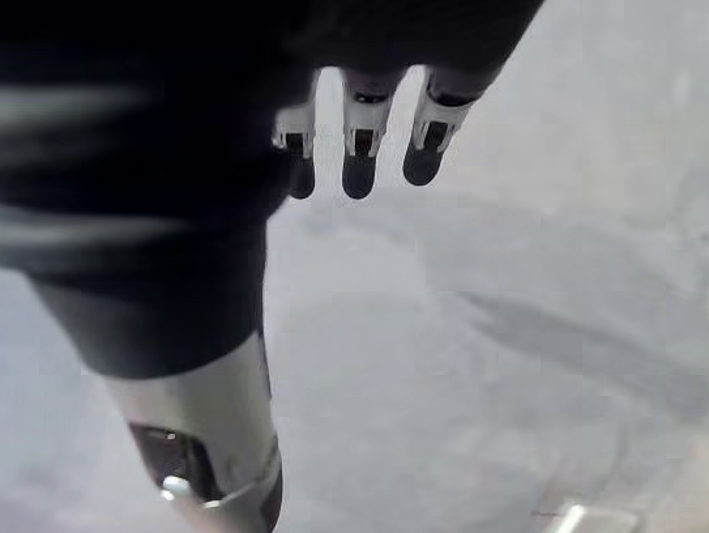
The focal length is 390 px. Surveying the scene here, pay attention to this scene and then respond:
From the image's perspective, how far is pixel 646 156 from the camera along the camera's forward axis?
0.308m

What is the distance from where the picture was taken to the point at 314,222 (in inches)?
9.06

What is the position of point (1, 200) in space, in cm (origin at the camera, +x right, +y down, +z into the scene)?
(-4.2, -0.8, 4.4)

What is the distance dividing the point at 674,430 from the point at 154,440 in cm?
49.8

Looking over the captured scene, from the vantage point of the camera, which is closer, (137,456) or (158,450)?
(158,450)

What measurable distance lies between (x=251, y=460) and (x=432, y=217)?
0.678 feet

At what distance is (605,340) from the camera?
0.340 metres

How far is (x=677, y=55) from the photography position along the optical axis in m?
0.296

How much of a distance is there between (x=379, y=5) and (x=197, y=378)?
61 mm

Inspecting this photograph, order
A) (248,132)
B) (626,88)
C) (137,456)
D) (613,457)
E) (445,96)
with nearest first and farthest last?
(248,132) < (445,96) < (137,456) < (626,88) < (613,457)

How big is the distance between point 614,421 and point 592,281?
14.5 cm

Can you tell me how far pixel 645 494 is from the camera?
16.12 inches

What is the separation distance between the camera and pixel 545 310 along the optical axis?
31.2cm

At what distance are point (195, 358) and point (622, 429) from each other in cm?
43.3

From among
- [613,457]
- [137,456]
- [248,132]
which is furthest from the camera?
[613,457]

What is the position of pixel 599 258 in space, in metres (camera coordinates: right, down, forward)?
(0.185, -0.006, 0.316)

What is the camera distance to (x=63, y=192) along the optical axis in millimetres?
44

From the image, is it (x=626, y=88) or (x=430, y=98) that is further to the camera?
(x=626, y=88)

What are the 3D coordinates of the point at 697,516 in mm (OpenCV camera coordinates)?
(387, 283, 455)

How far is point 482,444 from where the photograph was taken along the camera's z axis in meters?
0.321

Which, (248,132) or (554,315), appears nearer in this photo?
(248,132)

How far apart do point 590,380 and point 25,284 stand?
0.406 metres

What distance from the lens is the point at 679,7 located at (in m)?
0.289
